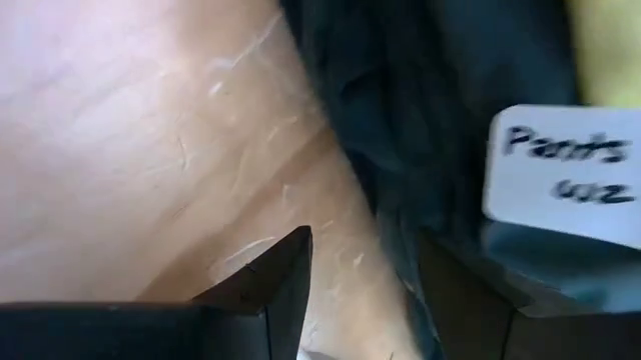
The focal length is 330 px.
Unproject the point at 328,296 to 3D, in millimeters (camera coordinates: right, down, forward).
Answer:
(2, 48, 138)

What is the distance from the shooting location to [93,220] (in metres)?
0.075

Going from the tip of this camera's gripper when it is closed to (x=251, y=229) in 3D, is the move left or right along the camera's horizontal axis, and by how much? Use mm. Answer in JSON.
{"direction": "left", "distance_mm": 34}

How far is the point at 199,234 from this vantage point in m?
0.096

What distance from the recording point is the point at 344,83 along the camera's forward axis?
0.121 m

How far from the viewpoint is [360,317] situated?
0.504 feet

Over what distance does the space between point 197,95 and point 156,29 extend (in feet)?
0.063

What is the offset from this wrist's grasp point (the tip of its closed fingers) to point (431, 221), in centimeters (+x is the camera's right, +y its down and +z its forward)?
(2.9, -0.5, 0.9)

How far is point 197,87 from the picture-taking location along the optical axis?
0.093 metres

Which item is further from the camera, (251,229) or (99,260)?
(251,229)

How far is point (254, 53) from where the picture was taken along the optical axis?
0.107 metres

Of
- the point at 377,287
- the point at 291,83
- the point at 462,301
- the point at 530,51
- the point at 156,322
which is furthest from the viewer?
the point at 377,287

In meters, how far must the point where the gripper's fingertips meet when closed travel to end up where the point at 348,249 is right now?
0.038

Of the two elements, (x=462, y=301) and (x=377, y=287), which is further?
(x=377, y=287)

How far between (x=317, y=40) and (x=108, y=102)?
7.3 cm

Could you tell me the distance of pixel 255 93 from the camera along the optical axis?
0.355ft

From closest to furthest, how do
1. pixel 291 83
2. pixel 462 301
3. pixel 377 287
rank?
pixel 462 301 < pixel 291 83 < pixel 377 287

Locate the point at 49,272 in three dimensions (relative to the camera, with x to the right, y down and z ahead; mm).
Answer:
(-60, 19, 70)

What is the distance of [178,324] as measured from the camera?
0.035 meters

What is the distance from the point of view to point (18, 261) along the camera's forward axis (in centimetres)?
6.6

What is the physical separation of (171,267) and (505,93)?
10.9 cm

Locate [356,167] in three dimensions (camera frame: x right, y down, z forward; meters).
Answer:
(0.014, -0.007, 0.142)

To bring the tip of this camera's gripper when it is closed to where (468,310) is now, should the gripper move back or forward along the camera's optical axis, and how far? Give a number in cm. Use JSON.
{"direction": "back", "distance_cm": 4.9}

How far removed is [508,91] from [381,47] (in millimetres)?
47

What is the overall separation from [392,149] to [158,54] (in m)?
0.081

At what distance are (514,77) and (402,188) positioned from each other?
0.052 m
